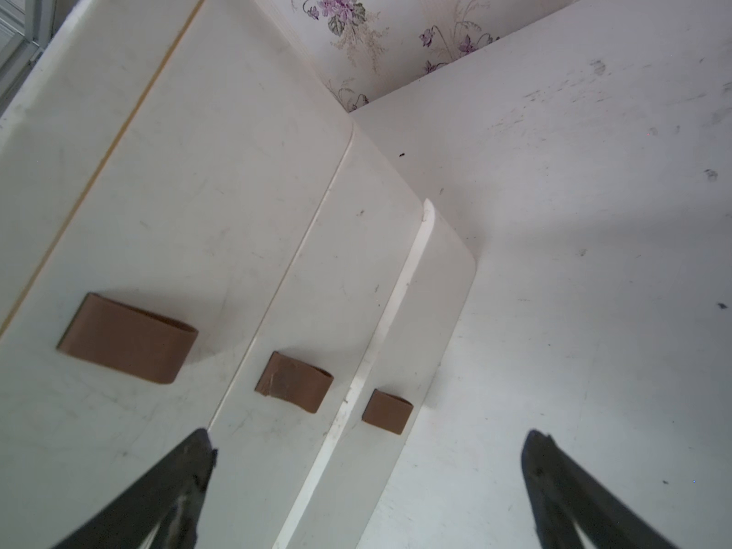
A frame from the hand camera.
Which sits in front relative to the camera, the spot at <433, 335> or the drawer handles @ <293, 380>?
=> drawer handles @ <293, 380>
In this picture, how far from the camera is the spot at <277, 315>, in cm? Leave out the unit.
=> 15.0
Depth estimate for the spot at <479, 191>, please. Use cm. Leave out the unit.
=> 28.8
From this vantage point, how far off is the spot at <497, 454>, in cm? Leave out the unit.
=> 20.1
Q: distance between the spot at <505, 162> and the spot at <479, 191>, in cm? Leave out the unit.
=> 3.2
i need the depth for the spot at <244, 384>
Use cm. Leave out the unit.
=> 14.6
